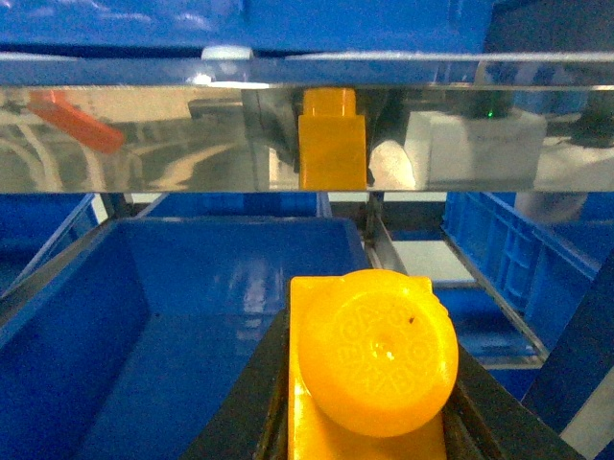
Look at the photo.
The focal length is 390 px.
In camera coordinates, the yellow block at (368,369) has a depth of 2.6 in.
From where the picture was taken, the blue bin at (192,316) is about 24.9 in away.
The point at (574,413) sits 9.4 in from the camera.
